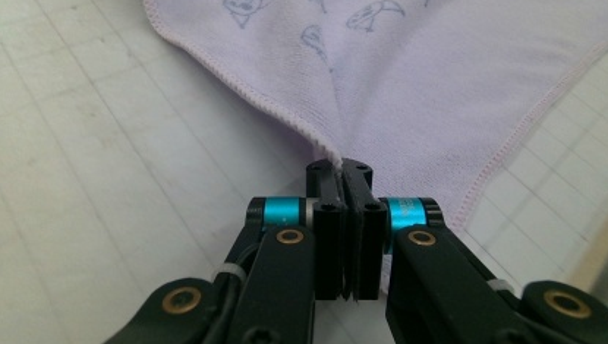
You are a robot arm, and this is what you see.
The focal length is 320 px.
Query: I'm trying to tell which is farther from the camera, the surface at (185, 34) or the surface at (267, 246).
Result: the surface at (185, 34)
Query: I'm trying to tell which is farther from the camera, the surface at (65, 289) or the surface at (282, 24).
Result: the surface at (282, 24)
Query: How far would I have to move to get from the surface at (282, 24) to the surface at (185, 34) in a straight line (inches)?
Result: 1.7in
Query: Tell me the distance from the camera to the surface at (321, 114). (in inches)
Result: 4.4in
